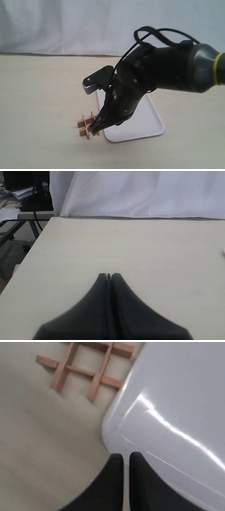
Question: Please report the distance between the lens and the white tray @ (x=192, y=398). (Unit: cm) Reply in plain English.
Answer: It's about 22.7 centimetres away.

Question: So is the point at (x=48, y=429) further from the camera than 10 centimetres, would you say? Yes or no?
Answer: Yes.

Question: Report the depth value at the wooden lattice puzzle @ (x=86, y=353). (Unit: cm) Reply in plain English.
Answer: I'd estimate 21.8 centimetres.

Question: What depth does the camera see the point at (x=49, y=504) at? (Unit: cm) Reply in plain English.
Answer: Its depth is about 22.7 centimetres.

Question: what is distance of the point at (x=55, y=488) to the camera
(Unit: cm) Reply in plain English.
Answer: It's about 22.6 centimetres away.

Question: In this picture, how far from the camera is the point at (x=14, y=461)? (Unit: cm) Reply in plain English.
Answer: It's 22.1 centimetres away.

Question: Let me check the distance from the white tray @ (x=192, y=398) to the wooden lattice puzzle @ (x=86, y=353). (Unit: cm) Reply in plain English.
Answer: Estimated: 11.4 centimetres.

